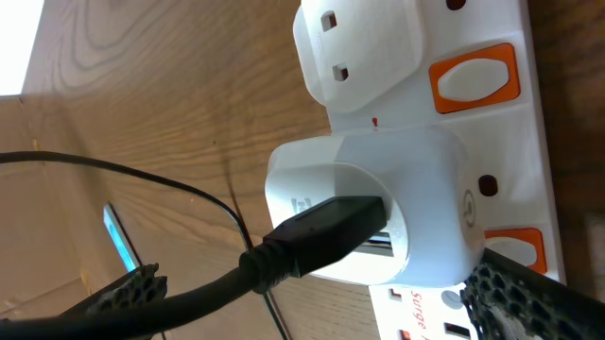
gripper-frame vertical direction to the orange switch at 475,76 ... Up
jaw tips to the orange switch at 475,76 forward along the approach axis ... 1.9cm
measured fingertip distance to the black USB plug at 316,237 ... 4.0cm
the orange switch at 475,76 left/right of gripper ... Right
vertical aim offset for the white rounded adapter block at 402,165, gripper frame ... 4.0cm up
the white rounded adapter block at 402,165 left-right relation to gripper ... Right
